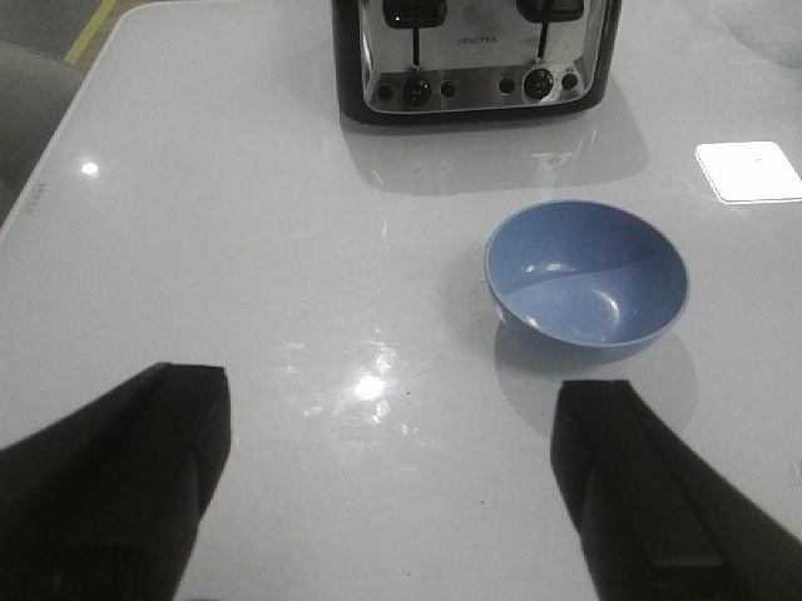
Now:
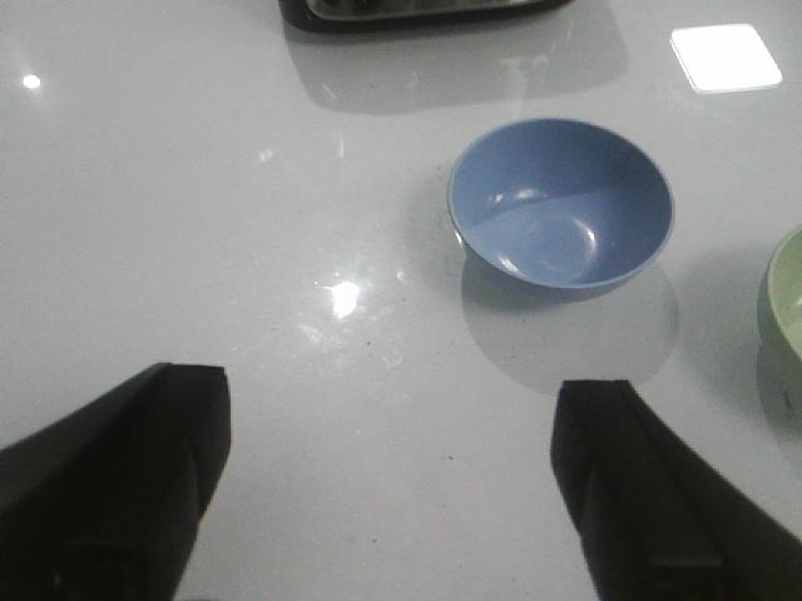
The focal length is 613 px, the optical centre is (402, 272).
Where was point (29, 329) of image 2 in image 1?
[100, 369]
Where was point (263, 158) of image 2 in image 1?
[317, 229]
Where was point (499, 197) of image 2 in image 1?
[530, 268]
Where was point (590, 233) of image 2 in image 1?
[614, 303]
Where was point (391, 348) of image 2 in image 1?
[427, 401]
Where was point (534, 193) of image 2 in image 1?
[562, 267]
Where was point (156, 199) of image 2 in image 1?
[220, 261]
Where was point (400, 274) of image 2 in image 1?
[438, 334]
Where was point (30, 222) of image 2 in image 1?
[108, 276]
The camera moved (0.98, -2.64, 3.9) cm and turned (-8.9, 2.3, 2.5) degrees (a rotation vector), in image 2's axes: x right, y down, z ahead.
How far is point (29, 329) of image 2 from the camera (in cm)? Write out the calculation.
In image 1: (100, 369)
Lens distortion: small
With the camera's turn undone = (100, 369) rotated by (8.9, -2.3, -2.5) degrees = (76, 288)
Shift in x = 76 - 29 = 47 px
Pixels from centre = 76 - 402 = -326 px
Depth = (focal length · move right - pixels from centre · move ahead) / shift = (613 · 0.98 - (-326) · 3.9) / 47 = (600.74 - (-1271.4)) / 47 = 1872.14 / 47 = 39.8 cm
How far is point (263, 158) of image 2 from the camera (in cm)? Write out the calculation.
In image 1: (317, 229)
Lens distortion: small
With the camera's turn undone = (317, 229) rotated by (8.9, -2.3, -2.5) degrees = (285, 135)
Shift in y = 135 - 158 = -23 px
Pixels from centre = 135 - 272 = -137 px
Depth = (focal length · move down - pixels from centre · move ahead) / shift = (613 · (-2.64) - (-137) · 3.9) / (-23) = (-1618.32 - (-534.3)) / (-23) = -1084.02 / (-23) = 47.1 cm
